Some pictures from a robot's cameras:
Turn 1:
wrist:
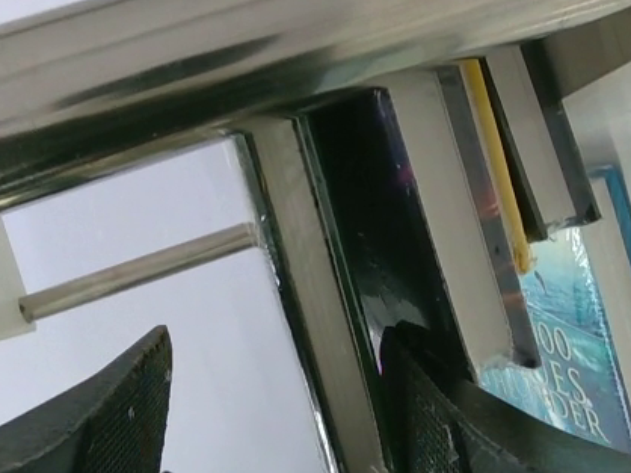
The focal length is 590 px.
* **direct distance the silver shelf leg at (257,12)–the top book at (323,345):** 6.2 centimetres
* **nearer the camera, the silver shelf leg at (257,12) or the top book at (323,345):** the silver shelf leg
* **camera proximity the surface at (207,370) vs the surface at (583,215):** the surface at (583,215)
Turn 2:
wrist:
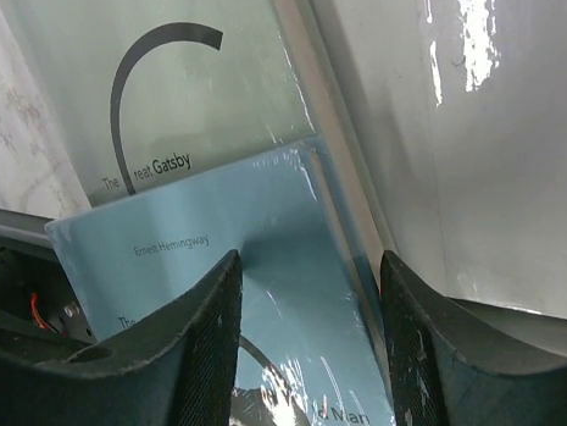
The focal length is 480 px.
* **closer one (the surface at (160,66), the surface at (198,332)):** the surface at (198,332)
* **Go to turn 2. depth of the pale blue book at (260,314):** 15.7 centimetres
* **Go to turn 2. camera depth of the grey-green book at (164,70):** 17.1 centimetres
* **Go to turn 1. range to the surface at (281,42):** 8.5 centimetres
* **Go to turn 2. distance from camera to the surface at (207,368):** 9.8 centimetres
